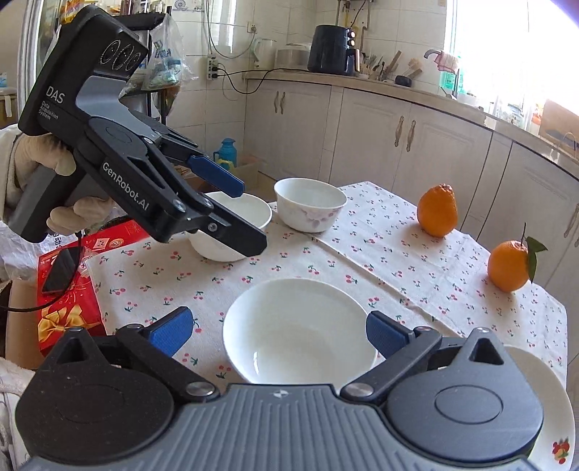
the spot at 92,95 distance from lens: 12 cm.
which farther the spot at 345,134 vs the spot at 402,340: The spot at 345,134.
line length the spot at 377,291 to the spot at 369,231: 14 cm.
